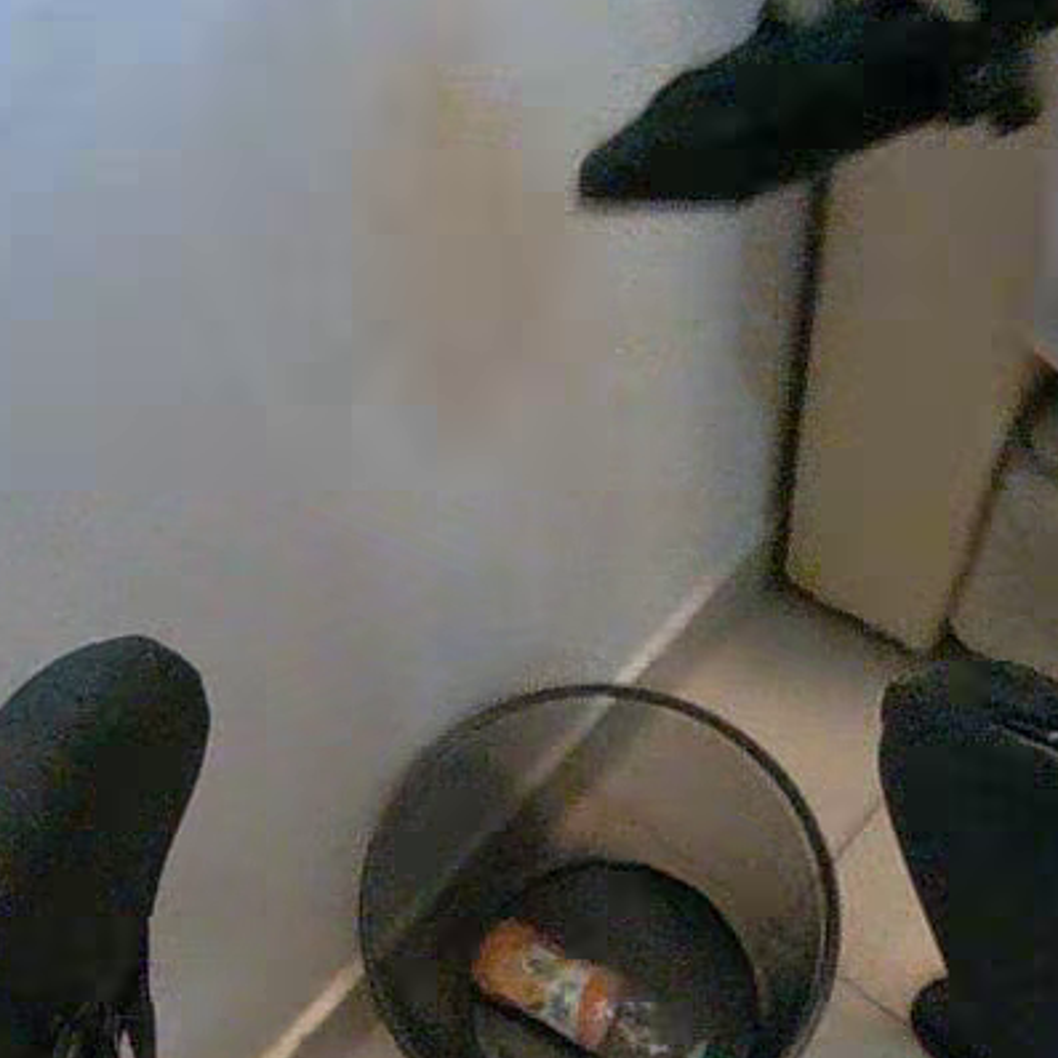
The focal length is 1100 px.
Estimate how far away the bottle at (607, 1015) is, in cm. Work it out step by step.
True span ≈ 5.6 cm
Endpoints: (586, 1051), (628, 983)
Span in the image = √((628 - 586)² + (1051 - 983)²) = 80 px
Distance from the camera = focal length · true span / span in the image = 1100 · 5.6 / 80 = 77.0 cm
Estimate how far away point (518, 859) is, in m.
0.806
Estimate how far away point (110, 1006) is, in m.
0.081
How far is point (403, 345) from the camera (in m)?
0.437
